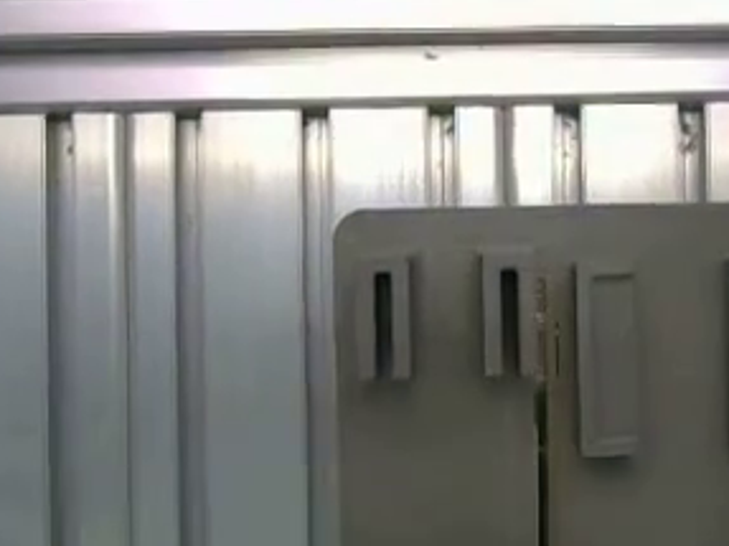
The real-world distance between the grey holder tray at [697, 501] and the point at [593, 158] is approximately 0.11 metres.
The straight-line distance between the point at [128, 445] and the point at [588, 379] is 0.14 metres.
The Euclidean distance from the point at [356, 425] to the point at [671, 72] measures 0.15 metres.
